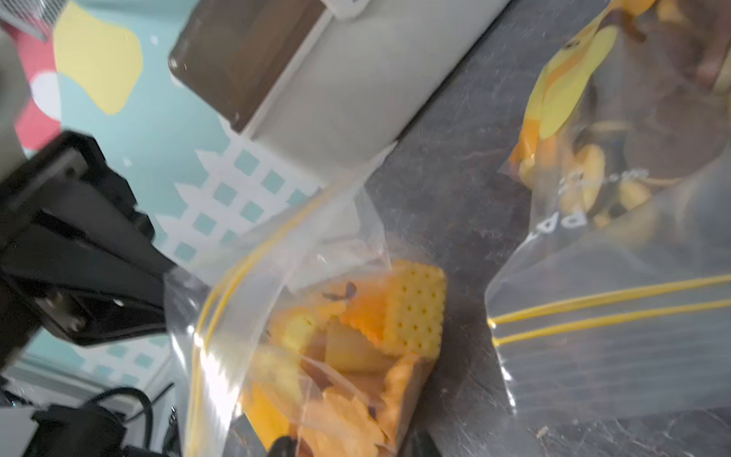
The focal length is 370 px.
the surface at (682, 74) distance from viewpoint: 6 inches
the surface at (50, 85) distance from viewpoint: 19 inches
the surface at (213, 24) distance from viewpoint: 13 inches
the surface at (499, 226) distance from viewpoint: 10 inches
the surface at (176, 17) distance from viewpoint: 19 inches
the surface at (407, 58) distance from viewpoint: 14 inches
